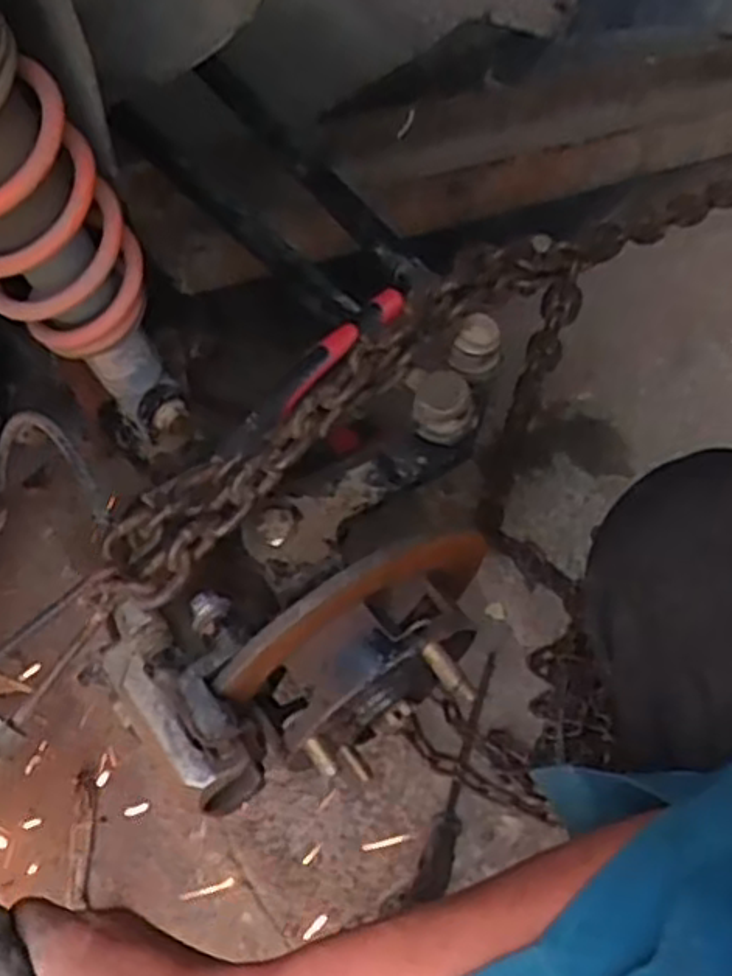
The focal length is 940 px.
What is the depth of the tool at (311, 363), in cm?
53.8
